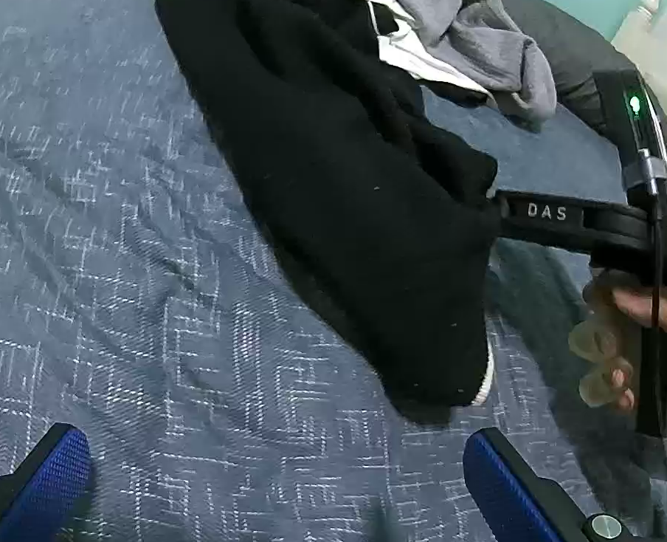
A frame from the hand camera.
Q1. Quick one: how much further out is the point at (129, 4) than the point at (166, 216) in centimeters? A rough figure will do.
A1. 15 centimetres

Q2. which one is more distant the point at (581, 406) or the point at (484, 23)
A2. the point at (484, 23)

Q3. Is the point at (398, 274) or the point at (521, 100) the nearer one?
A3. the point at (398, 274)

